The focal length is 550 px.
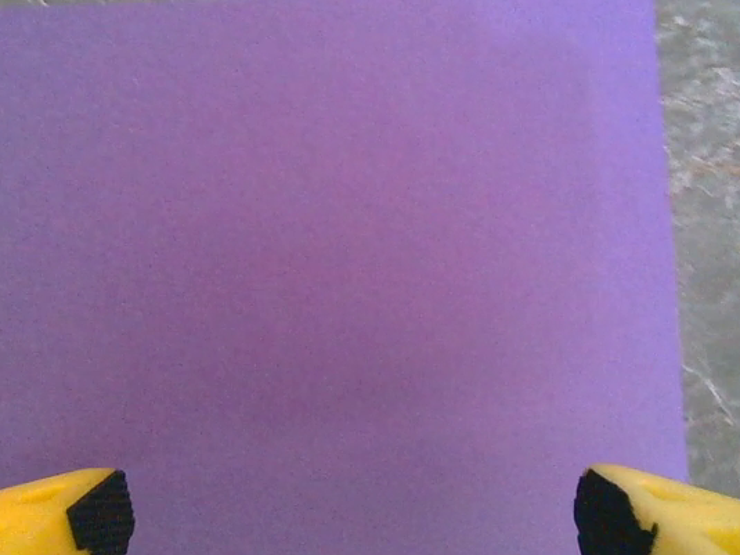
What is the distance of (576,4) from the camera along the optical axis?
126mm

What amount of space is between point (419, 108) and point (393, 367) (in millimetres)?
55

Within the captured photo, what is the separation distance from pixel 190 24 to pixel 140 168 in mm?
29

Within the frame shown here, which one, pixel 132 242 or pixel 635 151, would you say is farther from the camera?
pixel 635 151

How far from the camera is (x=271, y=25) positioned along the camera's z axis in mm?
107

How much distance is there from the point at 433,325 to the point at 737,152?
0.091m

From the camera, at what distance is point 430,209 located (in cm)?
11.9

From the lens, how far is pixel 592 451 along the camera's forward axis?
13.4 cm

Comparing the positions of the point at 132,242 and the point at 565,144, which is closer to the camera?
the point at 132,242

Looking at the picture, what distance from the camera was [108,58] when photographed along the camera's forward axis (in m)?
0.099

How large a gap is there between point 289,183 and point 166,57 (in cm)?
3.3

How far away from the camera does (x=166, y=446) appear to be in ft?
0.344

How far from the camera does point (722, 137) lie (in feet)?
0.460

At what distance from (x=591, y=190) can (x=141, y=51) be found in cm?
10.1

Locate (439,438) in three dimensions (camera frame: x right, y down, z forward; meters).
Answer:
(0.015, 0.036, 0.122)

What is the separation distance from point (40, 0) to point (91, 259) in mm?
47

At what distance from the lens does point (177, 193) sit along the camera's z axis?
0.339ft

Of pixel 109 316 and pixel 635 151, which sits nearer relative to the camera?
pixel 109 316

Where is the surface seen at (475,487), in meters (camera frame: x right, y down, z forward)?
(0.024, 0.048, 0.125)

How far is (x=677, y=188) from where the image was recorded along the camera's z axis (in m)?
0.137

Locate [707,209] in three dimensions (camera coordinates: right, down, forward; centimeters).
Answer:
(8.4, -1.7, 14.0)
